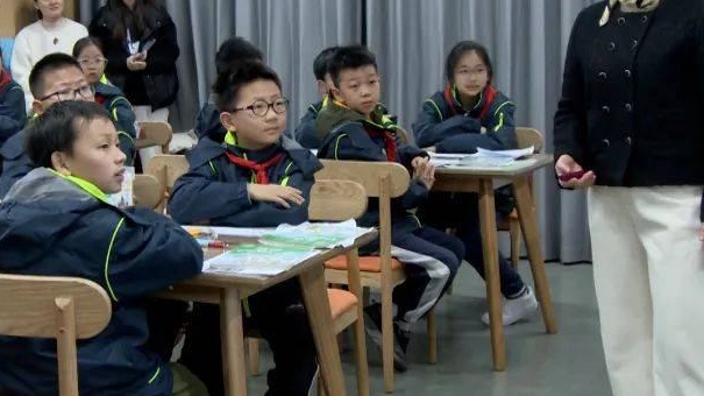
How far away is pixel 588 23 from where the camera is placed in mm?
2531

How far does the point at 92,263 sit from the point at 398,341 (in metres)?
2.06

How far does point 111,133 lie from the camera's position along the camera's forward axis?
231 centimetres

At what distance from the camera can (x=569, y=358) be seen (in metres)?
3.97

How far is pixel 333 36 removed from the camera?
19.4 ft

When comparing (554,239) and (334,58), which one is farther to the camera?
(554,239)

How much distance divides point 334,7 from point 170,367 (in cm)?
386

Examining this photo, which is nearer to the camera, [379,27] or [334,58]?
[334,58]

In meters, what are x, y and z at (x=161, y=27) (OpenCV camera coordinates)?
(-1.05, -0.94, 5.93)

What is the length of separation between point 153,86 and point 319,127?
7.76 ft

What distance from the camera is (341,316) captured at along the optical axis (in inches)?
118

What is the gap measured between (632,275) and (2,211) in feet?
4.48

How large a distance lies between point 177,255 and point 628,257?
1027 mm

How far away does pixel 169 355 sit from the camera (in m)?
2.79

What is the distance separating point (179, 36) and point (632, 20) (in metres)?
4.23

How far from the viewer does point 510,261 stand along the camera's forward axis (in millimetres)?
5210

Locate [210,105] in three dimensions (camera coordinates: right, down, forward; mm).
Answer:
(-617, -402, 4721)

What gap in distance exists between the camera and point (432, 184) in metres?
3.76

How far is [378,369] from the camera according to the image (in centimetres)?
383

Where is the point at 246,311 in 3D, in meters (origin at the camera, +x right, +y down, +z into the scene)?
(-0.27, 0.29, 2.78)

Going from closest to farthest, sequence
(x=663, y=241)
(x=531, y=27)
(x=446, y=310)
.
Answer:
(x=663, y=241), (x=446, y=310), (x=531, y=27)

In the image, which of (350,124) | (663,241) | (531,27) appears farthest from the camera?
(531,27)

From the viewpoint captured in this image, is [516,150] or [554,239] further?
[554,239]
